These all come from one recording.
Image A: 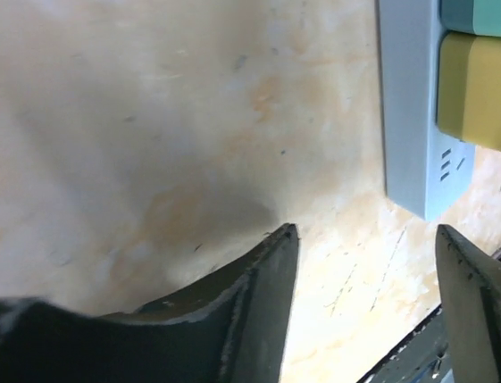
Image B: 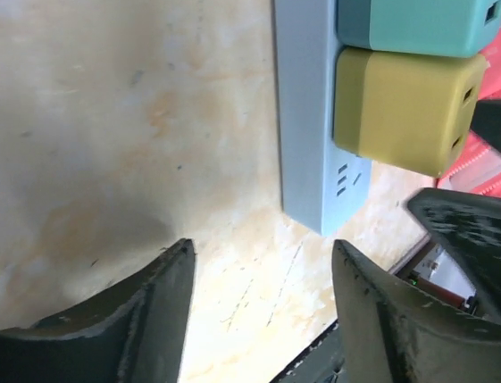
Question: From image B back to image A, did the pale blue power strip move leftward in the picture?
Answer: No.

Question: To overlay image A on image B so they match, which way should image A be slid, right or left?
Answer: Left.

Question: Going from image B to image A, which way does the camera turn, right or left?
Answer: Left.

